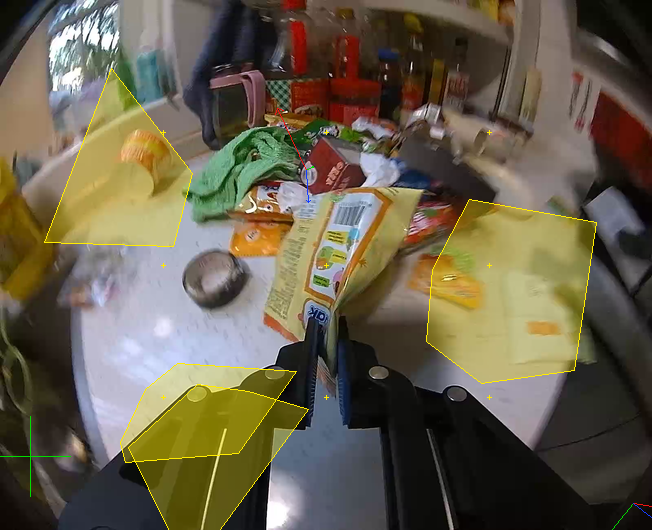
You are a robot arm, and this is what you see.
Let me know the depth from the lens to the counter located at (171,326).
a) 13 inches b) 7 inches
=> b
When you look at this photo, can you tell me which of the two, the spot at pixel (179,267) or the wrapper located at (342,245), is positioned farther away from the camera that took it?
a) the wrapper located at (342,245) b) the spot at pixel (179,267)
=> b
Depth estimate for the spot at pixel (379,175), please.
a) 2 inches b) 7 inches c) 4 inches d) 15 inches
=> b
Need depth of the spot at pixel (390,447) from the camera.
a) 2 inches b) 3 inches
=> a
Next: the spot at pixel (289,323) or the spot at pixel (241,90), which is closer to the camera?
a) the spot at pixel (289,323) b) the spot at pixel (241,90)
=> a
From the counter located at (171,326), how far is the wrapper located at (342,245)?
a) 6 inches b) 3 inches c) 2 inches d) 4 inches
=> a
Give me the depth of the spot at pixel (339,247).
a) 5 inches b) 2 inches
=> a
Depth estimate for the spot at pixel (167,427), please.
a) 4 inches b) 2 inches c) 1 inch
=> b
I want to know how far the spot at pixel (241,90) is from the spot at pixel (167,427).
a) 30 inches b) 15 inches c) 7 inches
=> b
